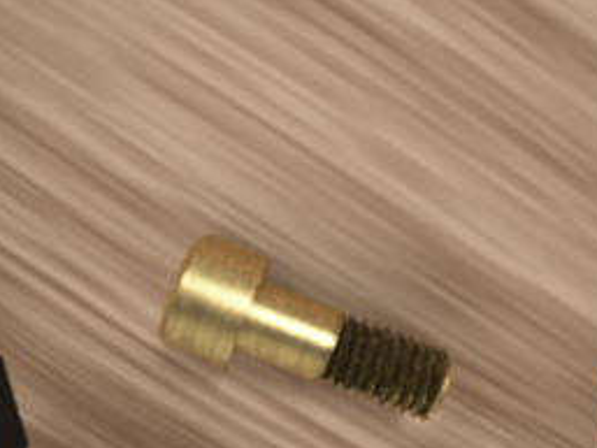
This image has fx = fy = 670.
Estimate the extra distance from the camera to point (147, 374) compared with point (482, 254). Give it in millimeters. Leave out the unit. -> 22
Along the viewing direction, how far away is the bolt @ (293, 330)? Give it in millimeters. Leave out the unit. -> 126
how far is the bolt @ (293, 330) from point (52, 1) in real life
Give it in millimeters. Leave out the unit. -> 86
How far is point (509, 446) from where the picture was taken? Give it in millimeters. Leave out the unit. -> 149
Is the camera more than 300 millimetres away from point (317, 138)? (yes/no) -> no
